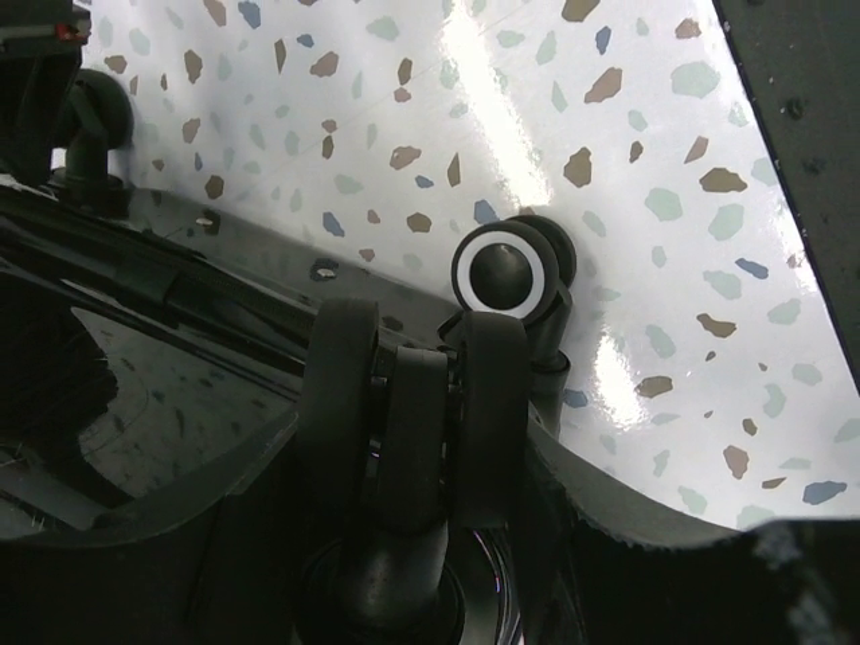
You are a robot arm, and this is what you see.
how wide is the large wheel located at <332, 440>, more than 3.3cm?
No.
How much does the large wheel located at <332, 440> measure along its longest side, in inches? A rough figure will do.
Around 2in long.
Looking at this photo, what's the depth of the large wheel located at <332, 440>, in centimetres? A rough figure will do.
Close to 11cm.
